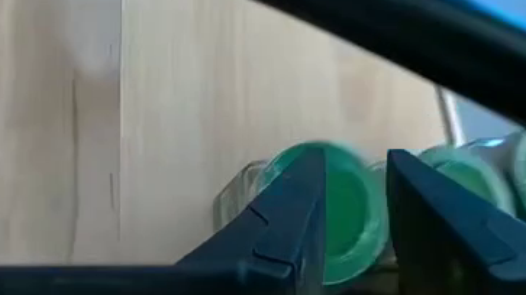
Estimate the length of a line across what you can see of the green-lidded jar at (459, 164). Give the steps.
Actual size ≈ 3.7 cm
Edges: (430, 147), (511, 195)
Apparent size = √((511 - 430)² + (195 - 147)²) = 94 px
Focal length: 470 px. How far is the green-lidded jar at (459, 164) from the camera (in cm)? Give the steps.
Depth = focal length × actual size / apparent size = 470 × 3.7 / 94 = 18.5 cm
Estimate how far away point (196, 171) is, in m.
0.244
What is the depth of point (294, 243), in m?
0.062
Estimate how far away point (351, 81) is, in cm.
29.6
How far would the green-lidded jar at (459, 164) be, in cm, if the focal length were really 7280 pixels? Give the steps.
Depth = focal length × actual size / apparent size = 7280 × 3.7 / 94 = 286.6 cm
